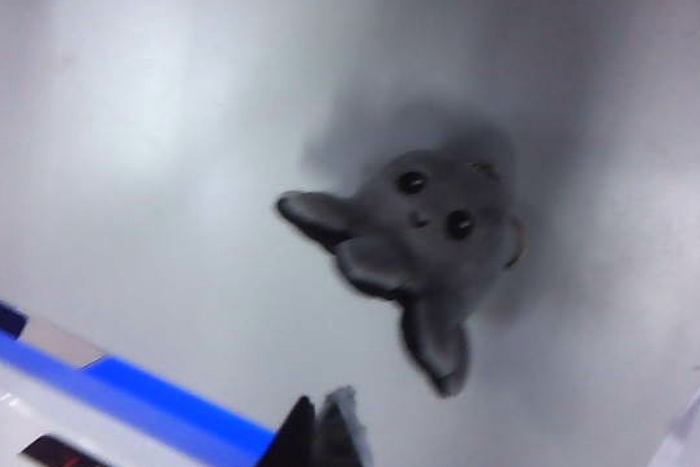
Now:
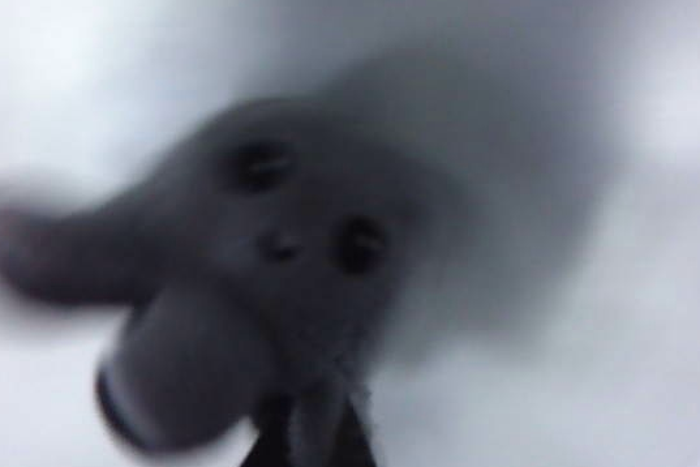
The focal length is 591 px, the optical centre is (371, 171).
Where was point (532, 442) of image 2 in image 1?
[617, 323]
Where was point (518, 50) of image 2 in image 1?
[600, 70]
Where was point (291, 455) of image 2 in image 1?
on the gripper
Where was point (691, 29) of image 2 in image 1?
[697, 55]
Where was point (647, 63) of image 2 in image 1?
[674, 74]
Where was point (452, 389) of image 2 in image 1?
[563, 288]
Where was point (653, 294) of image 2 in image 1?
[689, 213]
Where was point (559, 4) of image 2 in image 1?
[623, 45]
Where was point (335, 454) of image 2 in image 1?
on the gripper
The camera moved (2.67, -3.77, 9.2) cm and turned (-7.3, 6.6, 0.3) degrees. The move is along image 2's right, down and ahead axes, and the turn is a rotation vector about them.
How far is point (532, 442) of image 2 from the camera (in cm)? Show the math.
Same point in image 1: (617, 323)
Lens distortion: small
Corrected for the turn = (617, 323) rotated by (7.3, -6.6, -0.3) degrees = (536, 239)
Disparity in y = 239 - 442 = -203 px
Pixels from centre = 239 - 171 = 68 px
Depth = (focal length * move down - pixels from centre * move ahead) / disparity = (591 * (-3.77) - 68 * 9.2) / (-203) = (-2228.07 - 625.6) / (-203) = -2853.67 / (-203) = 14.1 cm
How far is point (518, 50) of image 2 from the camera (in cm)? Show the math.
Same point in image 1: (600, 70)
Lens distortion: small
Corrected for the turn = (600, 70) rotated by (7.3, -6.6, -0.3) degrees = (530, -5)
Disparity in y = -5 - 50 = -55 px
Pixels from centre = -5 - 171 = -176 px
Depth = (focal length * move down - pixels from centre * move ahead) / disparity = (591 * (-3.77) - (-176) * 9.2) / (-55) = (-2228.07 - (-1619.2)) / (-55) = -608.87 / (-55) = 11.1 cm
